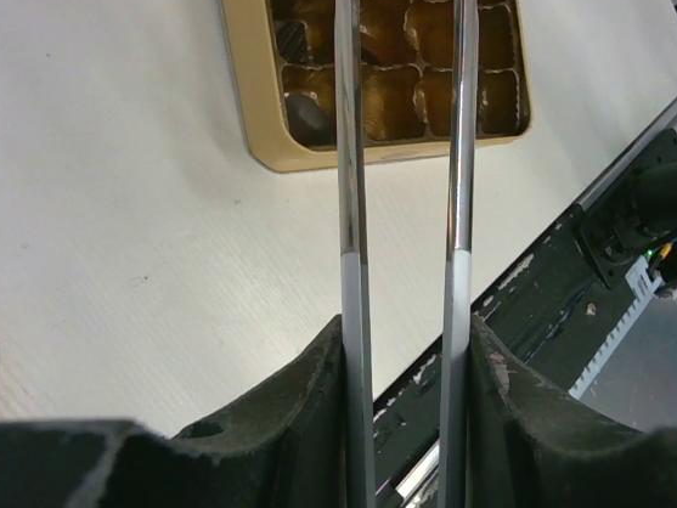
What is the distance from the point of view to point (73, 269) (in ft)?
0.90

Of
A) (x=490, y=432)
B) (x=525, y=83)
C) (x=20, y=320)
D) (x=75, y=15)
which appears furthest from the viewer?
(x=525, y=83)

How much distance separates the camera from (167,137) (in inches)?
11.76

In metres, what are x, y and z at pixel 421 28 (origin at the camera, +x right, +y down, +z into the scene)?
(0.051, -0.137, 0.315)

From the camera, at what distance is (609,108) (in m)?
0.47

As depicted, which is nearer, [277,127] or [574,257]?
[277,127]

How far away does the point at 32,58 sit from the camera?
275mm

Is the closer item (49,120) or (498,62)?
(49,120)

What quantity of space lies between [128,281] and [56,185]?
0.06 metres

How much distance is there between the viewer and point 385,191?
0.36 meters

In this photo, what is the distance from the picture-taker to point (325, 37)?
0.30 meters

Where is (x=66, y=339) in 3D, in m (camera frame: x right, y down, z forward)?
(-0.128, 0.041, 0.271)

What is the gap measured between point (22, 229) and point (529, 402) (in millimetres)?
258

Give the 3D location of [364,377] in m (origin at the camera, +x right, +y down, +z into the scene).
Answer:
(0.006, 0.028, 0.120)

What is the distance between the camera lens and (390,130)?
1.028ft

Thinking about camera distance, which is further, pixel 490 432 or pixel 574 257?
pixel 574 257

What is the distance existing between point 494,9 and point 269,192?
0.19m

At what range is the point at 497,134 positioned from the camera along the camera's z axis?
326 millimetres

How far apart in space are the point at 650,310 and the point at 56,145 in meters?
0.49

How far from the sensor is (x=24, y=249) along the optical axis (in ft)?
0.88

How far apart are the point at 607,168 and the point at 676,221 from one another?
0.08 metres

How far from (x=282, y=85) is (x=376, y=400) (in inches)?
7.82

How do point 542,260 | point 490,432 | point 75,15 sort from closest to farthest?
point 490,432, point 75,15, point 542,260
